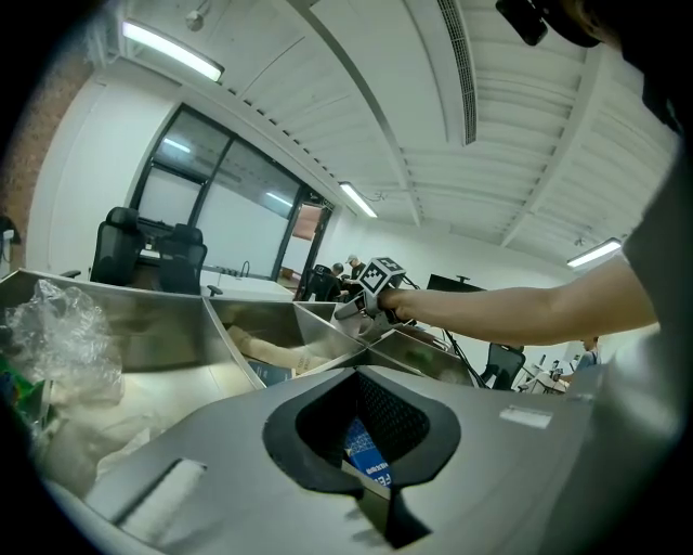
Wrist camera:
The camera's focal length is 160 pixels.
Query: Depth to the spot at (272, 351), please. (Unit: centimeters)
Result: 25.6cm.
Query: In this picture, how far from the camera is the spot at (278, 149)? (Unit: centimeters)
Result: 205.3cm.
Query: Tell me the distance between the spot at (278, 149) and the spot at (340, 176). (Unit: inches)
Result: 49.6in.
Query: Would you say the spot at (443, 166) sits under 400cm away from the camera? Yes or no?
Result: Yes.
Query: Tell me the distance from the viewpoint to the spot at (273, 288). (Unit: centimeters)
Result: 257.2cm.
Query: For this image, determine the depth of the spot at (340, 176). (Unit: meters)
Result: 2.901m.
